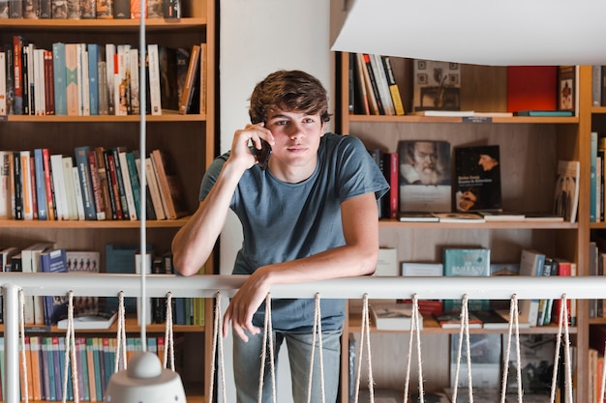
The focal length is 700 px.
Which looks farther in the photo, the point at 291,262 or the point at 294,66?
the point at 294,66

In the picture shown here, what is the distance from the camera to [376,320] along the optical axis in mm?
2643

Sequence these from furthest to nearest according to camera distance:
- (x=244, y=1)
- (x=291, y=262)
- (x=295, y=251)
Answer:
(x=244, y=1)
(x=295, y=251)
(x=291, y=262)

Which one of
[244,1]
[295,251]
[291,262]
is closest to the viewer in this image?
[291,262]

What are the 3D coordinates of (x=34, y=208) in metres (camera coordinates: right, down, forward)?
(-1.02, 0.03, 2.64)

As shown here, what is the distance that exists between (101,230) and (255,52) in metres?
1.00

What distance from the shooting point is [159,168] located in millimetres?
2631

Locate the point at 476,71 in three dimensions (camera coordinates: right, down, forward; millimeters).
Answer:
(702, -524, 2814)

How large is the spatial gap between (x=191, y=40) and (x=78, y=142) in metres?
0.62

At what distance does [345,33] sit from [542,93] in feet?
6.78

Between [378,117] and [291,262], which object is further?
[378,117]

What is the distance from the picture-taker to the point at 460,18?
89 centimetres

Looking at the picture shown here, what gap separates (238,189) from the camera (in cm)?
178

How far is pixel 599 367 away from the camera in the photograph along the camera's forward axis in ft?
8.79

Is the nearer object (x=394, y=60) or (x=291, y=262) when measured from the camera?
(x=291, y=262)

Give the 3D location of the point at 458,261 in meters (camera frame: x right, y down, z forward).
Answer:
(0.63, 0.24, 2.80)

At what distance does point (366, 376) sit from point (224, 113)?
4.03 feet

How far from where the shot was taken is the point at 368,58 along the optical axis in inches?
102

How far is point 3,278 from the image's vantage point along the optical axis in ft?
4.09

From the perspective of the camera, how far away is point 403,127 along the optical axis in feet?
9.32

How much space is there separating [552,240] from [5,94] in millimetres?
2226

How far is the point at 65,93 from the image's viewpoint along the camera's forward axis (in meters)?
2.58

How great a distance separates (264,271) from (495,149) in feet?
5.78
